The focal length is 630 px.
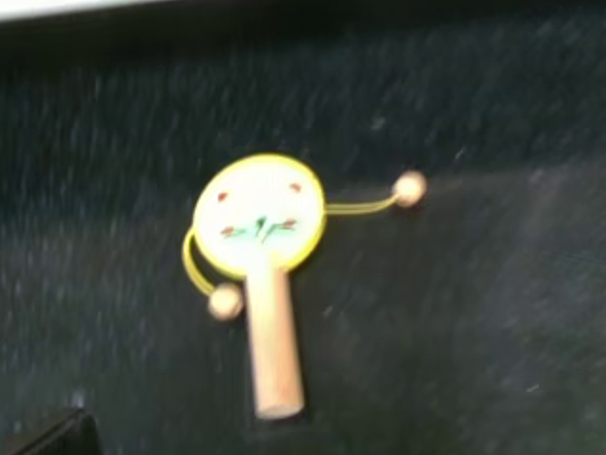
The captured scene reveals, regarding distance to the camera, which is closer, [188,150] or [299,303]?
[299,303]

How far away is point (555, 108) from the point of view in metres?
0.26

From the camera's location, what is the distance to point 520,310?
0.730 feet

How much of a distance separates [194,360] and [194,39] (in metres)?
0.15

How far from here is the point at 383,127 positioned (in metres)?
0.27

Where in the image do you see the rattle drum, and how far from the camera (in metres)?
(260, 247), 0.244 metres

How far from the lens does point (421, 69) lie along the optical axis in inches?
10.93

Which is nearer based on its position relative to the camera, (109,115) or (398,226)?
(398,226)

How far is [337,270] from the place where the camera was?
24.3 cm

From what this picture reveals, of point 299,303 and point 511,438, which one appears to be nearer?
point 511,438

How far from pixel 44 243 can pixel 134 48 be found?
10.2 centimetres

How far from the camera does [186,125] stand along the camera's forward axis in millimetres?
287

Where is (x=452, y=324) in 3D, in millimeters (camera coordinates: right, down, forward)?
(55, 36, 225)

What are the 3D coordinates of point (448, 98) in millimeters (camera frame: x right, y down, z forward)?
(64, -56, 268)

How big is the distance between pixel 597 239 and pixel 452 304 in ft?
0.21

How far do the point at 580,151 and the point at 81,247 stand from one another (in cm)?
20.8

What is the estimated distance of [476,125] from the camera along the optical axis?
26.0 centimetres

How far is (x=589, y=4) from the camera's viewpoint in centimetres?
27.6
